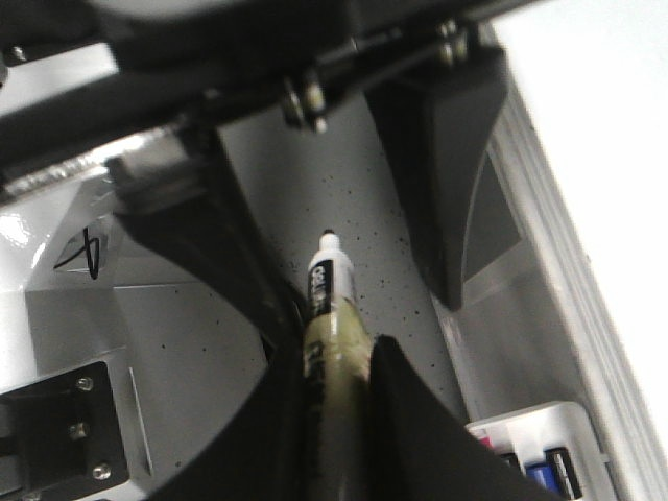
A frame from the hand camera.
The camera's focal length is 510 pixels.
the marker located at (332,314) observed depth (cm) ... 11
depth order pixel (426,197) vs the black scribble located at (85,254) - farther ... black scribble located at (85,254)
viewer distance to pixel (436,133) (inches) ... 5
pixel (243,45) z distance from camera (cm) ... 11
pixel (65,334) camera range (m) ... 0.46
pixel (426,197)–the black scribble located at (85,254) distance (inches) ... 16
